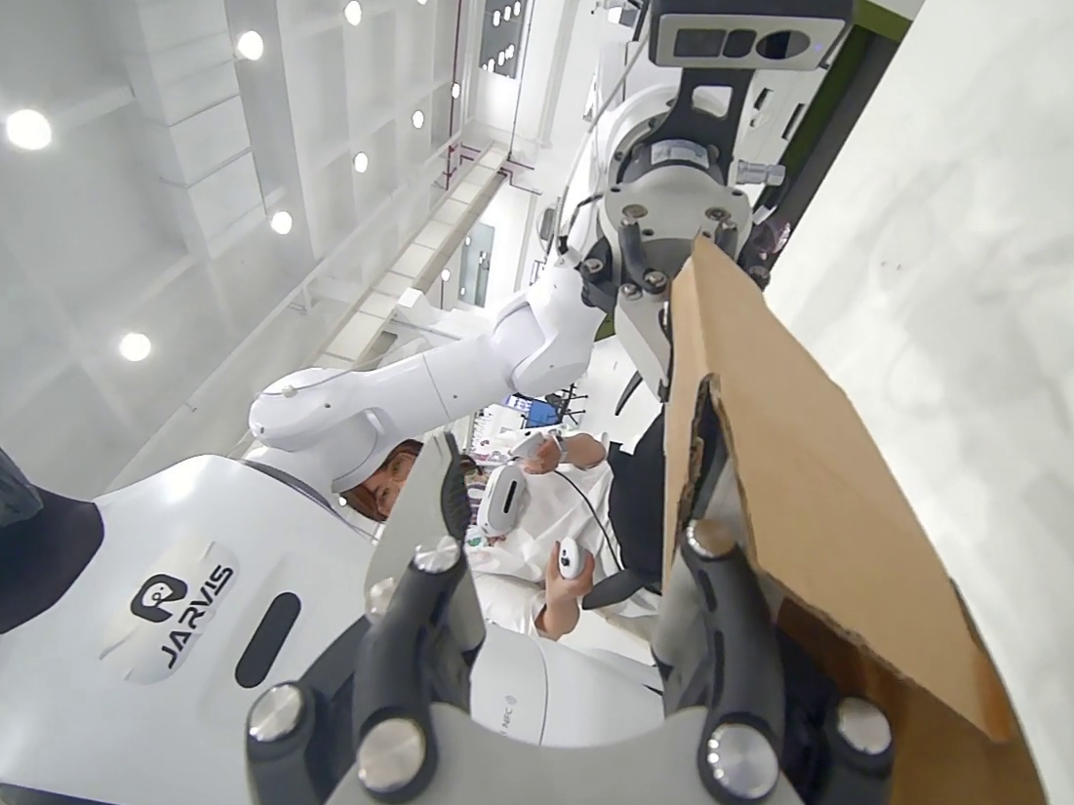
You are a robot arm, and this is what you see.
What is the depth value of the white label at (x=156, y=624)? Answer in a sentence. The white label at (x=156, y=624) lies at roughly 0.293 metres from the camera.
The length of the white label at (x=156, y=624) is what? Answer in a sentence. Taking its longest dimension, the white label at (x=156, y=624) measures about 0.099 metres.
